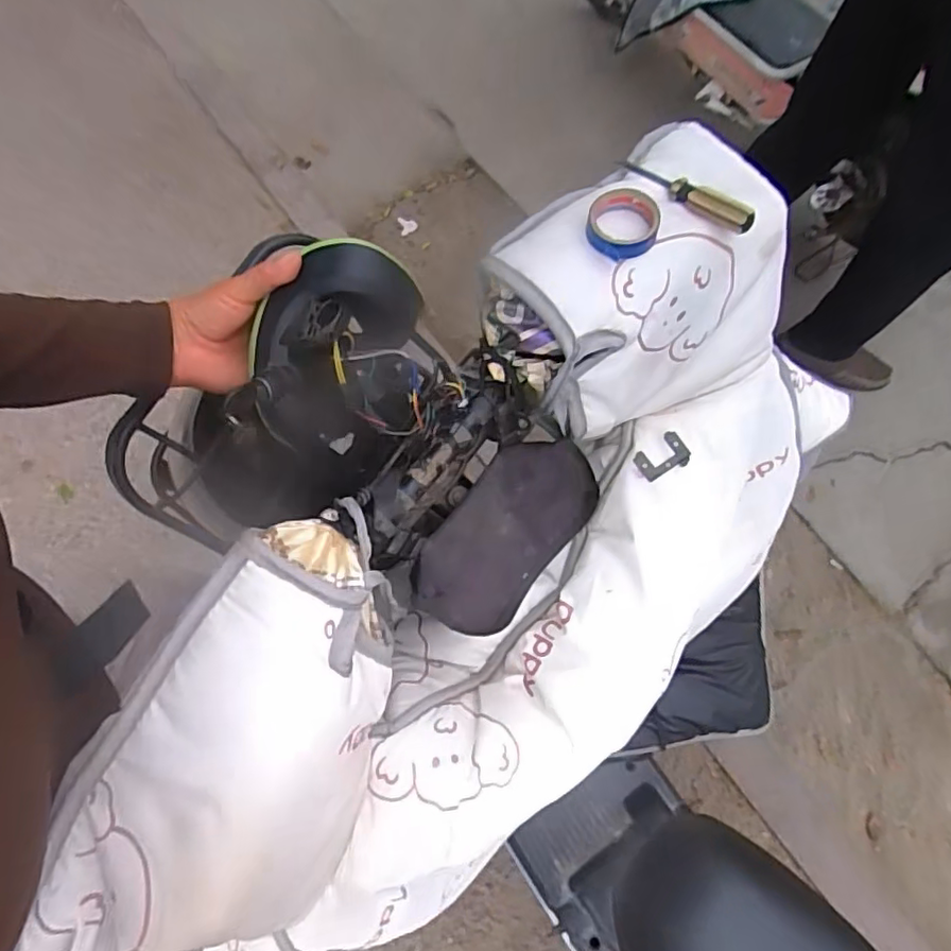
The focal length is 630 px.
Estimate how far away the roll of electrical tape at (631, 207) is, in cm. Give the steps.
Opposite edges: (585, 224), (660, 224)
Physical size ≈ 5.4 cm
Apparent size = 660 - 585 = 75 px
Distance from the camera = focal length × physical size / apparent size = 630 × 5.4 / 75 = 45.4 cm
